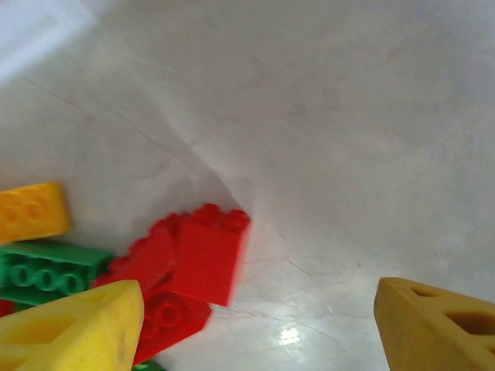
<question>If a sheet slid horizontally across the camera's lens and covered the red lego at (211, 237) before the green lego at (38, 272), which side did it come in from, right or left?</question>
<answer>Right.</answer>
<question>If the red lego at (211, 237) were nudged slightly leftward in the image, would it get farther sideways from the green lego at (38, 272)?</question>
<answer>No.</answer>
